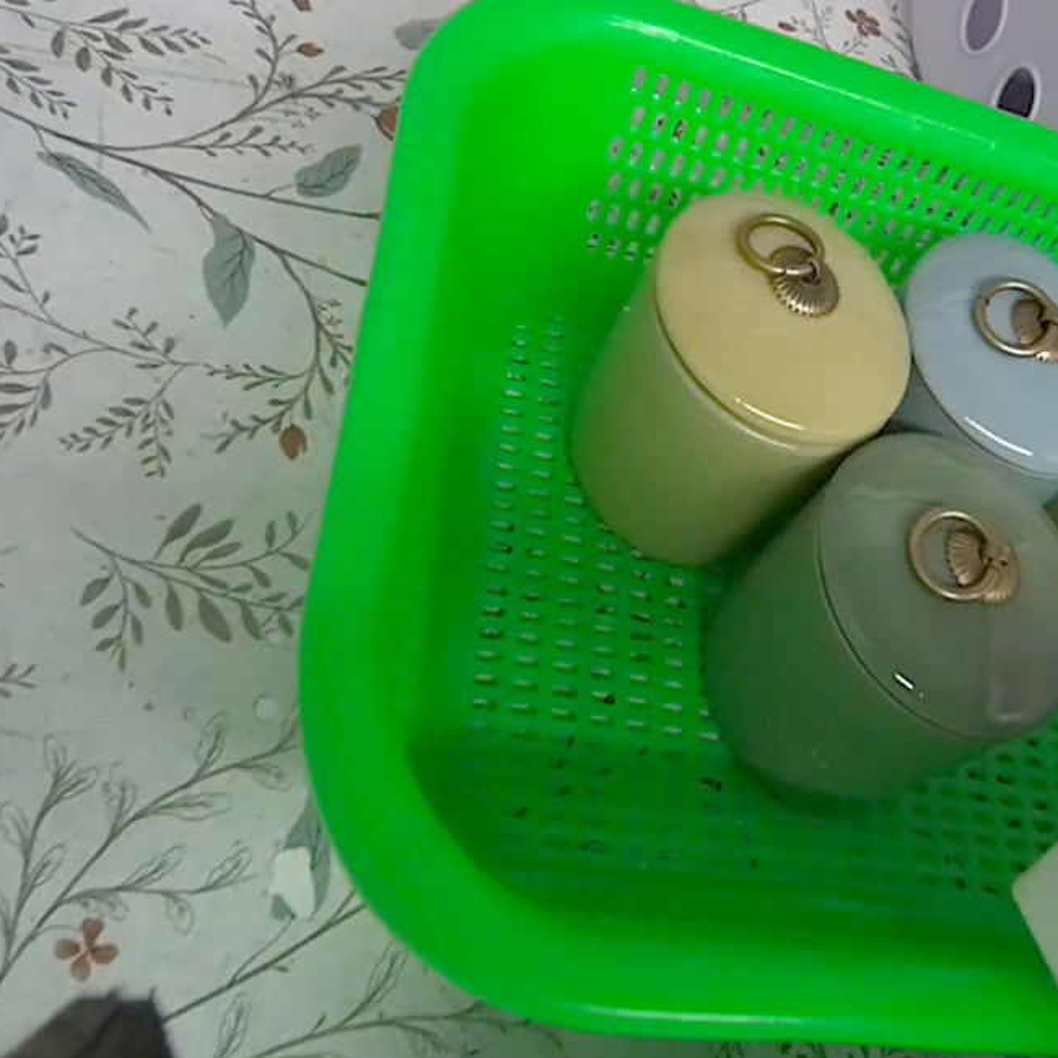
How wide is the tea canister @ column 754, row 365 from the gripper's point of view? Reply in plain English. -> 7.2 cm wide.
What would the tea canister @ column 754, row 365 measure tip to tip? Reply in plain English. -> Best guess, 11.0 cm.
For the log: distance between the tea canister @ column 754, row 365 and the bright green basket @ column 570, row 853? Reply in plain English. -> It's about 13.3 cm.
